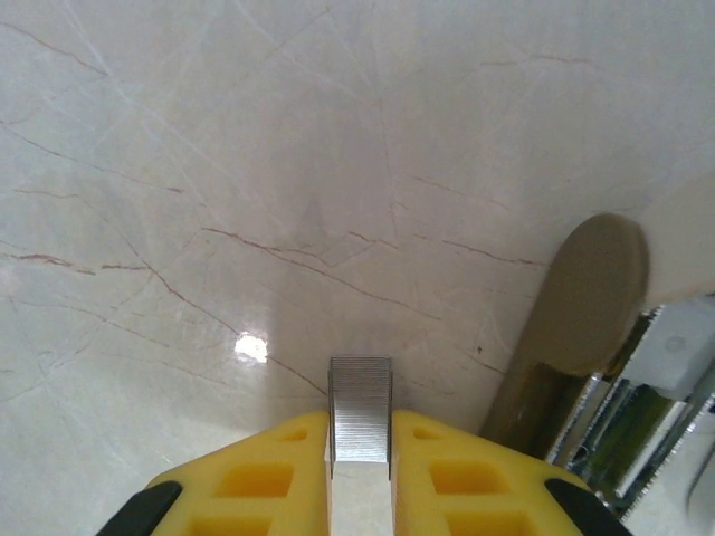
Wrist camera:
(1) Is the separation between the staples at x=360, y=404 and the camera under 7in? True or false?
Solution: True
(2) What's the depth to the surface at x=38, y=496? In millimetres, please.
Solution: 110mm
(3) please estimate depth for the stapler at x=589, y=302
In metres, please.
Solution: 0.067m
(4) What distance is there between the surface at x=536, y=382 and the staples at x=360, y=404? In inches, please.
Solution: 1.4in
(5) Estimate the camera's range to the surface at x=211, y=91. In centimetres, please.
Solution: 7.7cm
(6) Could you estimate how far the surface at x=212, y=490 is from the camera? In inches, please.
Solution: 2.4in
